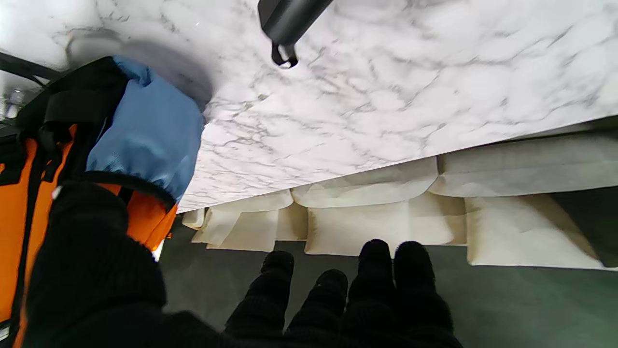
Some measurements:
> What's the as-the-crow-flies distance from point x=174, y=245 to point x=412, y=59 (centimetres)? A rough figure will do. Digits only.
119
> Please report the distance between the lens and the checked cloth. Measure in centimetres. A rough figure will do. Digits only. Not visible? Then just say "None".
None
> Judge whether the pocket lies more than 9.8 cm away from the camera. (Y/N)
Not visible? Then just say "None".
Y.
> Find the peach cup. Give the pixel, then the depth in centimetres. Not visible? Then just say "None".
None
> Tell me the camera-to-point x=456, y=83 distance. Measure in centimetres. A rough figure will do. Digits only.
27
